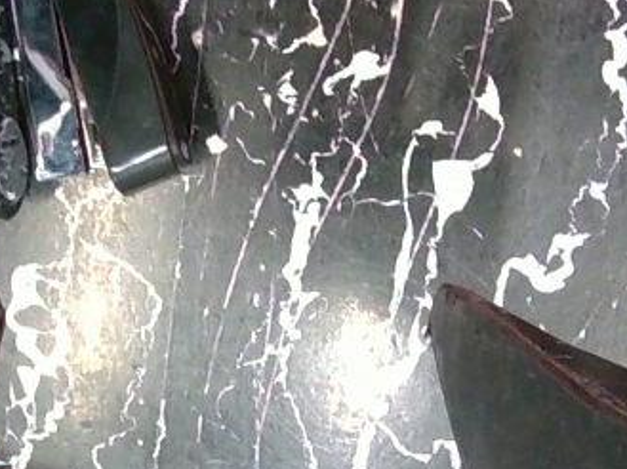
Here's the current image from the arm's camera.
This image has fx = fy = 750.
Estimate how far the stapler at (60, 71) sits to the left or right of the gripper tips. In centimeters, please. left: 5.1
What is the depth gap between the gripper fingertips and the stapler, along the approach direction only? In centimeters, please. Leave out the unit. 10.6
